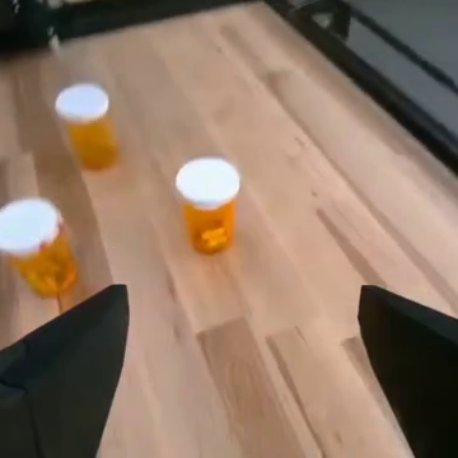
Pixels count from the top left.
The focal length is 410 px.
Input: Estimate the straight-line distance from the gripper tips to the round white cap seen at (83, 101). (Unit: inches)
Output: 12.1 inches
